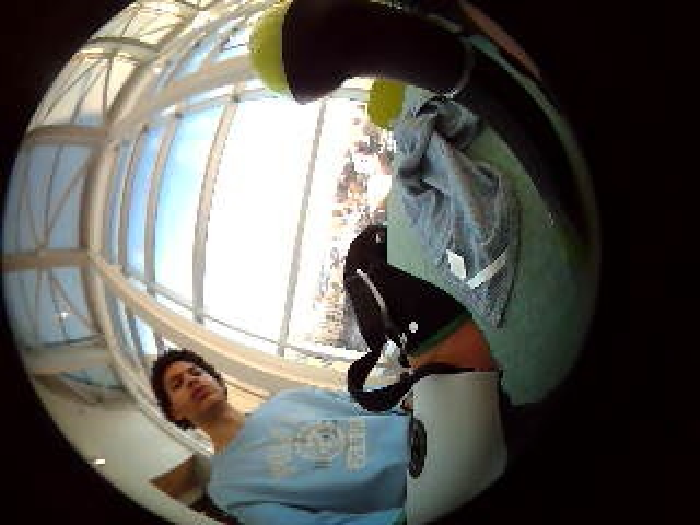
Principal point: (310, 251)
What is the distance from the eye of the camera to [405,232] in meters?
0.449

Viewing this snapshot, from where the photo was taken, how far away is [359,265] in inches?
35.46

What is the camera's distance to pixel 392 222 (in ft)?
1.911
